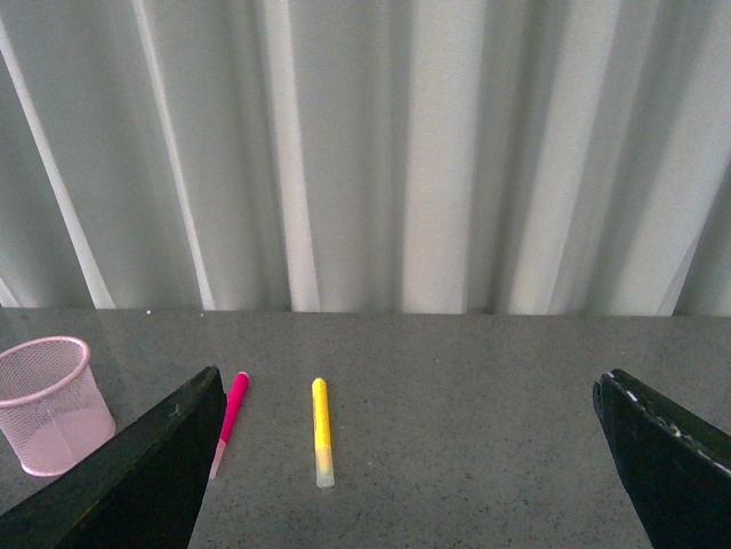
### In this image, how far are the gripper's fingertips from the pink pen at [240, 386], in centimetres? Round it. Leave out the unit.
44

